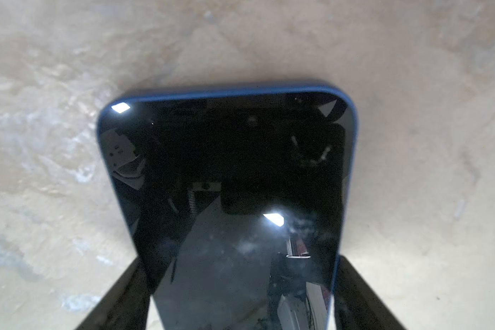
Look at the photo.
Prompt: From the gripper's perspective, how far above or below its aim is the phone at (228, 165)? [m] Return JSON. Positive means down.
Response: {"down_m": -0.050}

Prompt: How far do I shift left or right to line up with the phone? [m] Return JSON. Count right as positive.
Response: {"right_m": -0.006}

